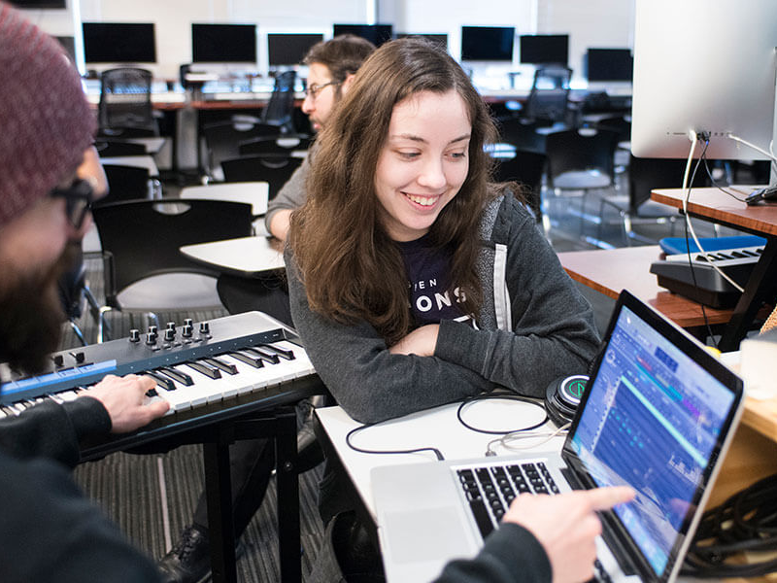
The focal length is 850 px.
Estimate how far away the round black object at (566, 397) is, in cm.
137.0
